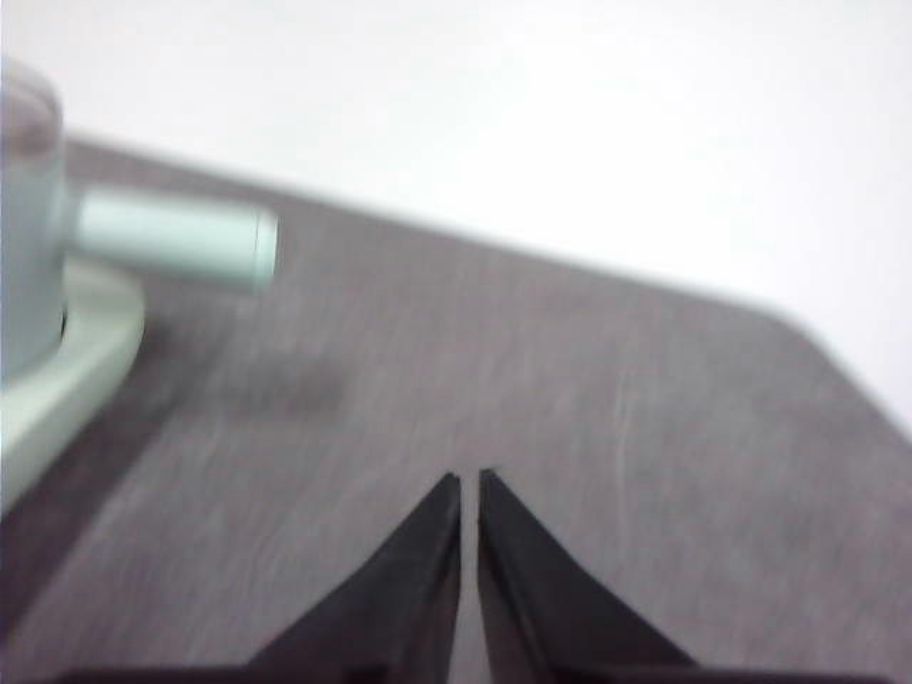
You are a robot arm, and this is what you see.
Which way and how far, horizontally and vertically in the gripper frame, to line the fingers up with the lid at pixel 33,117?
6.9 in to the left, 2.4 in up
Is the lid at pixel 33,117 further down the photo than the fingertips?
no
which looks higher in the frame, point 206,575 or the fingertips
the fingertips
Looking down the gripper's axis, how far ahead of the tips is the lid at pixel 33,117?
approx. 6.6 in
